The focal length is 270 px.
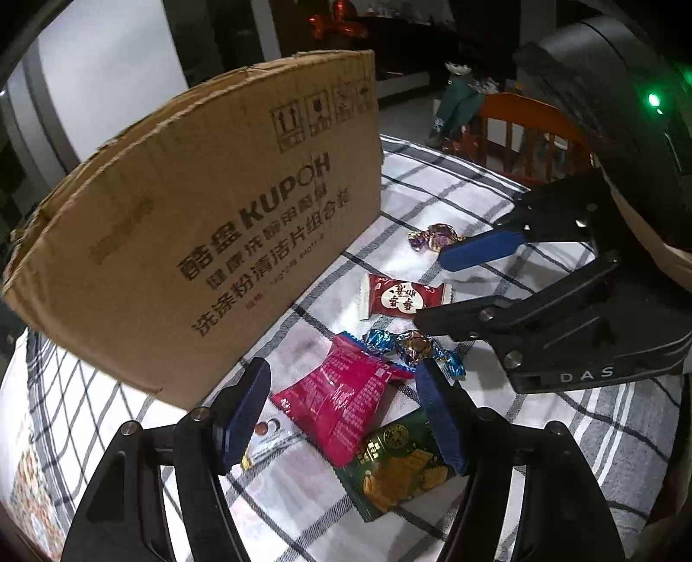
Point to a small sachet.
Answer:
[264, 432]

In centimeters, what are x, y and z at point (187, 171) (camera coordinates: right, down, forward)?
(-6.0, -4.7, 8.2)

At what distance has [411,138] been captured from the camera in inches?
71.97

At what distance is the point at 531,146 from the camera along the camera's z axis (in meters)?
0.388

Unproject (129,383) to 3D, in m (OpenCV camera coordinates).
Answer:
(-0.111, 0.046, 0.100)

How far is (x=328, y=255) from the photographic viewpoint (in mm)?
202

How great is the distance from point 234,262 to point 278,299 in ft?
0.178

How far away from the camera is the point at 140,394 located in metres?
0.164

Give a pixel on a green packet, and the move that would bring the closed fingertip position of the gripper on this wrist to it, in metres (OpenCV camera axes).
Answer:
(398,471), offset (0.030, 0.060, -0.014)

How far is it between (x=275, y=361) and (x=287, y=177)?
0.117 meters

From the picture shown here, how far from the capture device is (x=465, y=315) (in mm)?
111

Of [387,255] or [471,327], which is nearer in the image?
[471,327]

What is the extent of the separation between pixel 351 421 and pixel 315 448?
0.131 feet

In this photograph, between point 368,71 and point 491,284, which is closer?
point 368,71

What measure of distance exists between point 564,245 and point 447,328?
205 mm

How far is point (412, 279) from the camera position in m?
0.198

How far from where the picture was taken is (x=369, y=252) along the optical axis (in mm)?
217

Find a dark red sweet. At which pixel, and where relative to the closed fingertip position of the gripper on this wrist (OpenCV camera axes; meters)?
[402,298], offset (0.038, -0.032, 0.038)

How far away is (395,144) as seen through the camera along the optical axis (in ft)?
1.067

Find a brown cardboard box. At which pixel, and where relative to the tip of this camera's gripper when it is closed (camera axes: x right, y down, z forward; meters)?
[207, 225], offset (-0.059, -0.065, -0.027)

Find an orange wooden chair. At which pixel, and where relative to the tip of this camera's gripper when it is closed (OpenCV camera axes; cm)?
[532, 138], offset (39.2, -35.8, 24.5)

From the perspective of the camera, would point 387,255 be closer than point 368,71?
No

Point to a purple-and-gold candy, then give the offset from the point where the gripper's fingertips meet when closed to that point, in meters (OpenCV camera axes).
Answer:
(434, 235), offset (0.073, -0.081, 0.067)
